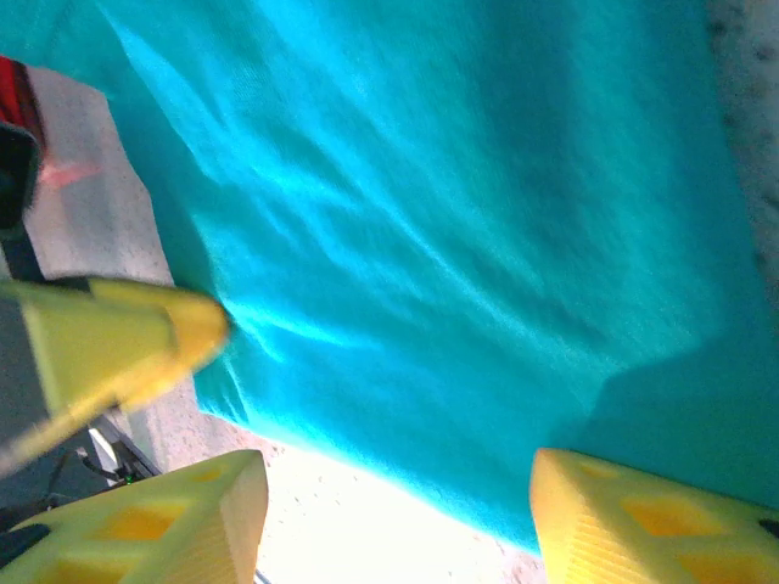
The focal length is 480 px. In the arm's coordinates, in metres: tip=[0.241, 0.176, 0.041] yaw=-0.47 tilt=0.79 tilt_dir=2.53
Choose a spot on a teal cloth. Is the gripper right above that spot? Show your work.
Teal cloth: pixel (460, 215)
Spot straight below the gripper: (480, 415)
Gap right in the image ≈ -0.007 m
Gap up in the image ≈ 0.046 m
Image right, in the arm's axes = (cos(yaw), sin(yaw)) = (cos(-0.47), sin(-0.47)) = (0.892, -0.453)
Image up, in the arm's axes = (-sin(yaw), cos(yaw)) = (0.453, 0.892)
Move = gap right × image right + gap up × image up = -0.007 × (0.892, -0.453) + 0.046 × (0.453, 0.892) = (0.015, 0.044) m
New position = tip + move = (0.241, 0.176) + (0.015, 0.044) = (0.256, 0.220) m
Length of the move = √(0.015² + 0.044²) = 0.046 m
Lined up (within 0.02 m)? 0.046 ≥ 0.02, so no
